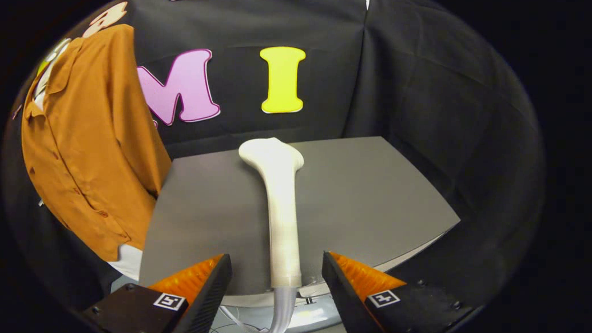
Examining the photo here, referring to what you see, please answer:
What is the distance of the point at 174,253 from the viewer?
0.186 meters

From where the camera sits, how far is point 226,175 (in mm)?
330

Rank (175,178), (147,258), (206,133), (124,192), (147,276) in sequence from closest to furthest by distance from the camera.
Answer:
(147,276) → (147,258) → (124,192) → (175,178) → (206,133)

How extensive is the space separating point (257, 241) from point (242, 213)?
5.8cm

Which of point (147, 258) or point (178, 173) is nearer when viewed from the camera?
point (147, 258)

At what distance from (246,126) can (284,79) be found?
0.855 ft

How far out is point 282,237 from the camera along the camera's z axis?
0.626 ft

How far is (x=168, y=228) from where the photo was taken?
0.717 feet

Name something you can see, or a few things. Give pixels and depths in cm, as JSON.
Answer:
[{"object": "white garment steamer", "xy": [281, 211], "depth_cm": 21.8}, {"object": "grey table", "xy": [364, 194], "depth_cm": 30.1}]

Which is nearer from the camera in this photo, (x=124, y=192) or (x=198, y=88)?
(x=124, y=192)

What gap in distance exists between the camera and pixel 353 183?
0.325m

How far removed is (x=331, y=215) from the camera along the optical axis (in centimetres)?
26.2

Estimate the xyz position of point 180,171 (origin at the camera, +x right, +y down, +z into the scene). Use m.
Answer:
(-0.237, 0.009, 0.334)

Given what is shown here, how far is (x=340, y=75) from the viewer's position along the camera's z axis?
690 millimetres

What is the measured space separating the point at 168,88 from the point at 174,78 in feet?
0.152

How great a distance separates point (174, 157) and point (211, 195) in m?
0.528

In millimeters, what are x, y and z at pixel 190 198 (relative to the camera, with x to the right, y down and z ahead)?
(-177, 59, 275)

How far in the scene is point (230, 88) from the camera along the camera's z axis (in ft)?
1.909
